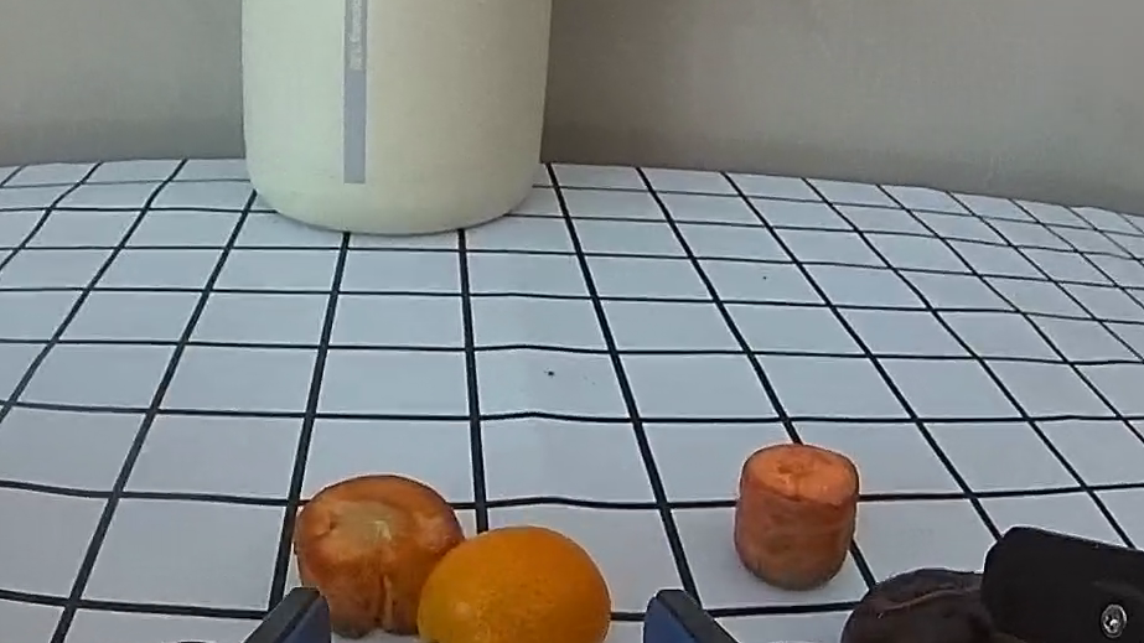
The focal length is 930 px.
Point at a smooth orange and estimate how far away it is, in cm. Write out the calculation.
Pixel: (519, 606)
Endpoints: (419, 613), (609, 613)
Size in pixels = 609 − 419 = 190 px
True size ≈ 3.5 cm
Depth = focal length × true size / size in pixels = 930 × 3.5 / 190 = 17.1 cm
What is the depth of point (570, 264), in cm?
36.1
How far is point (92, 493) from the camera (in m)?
0.223
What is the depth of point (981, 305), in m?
0.352
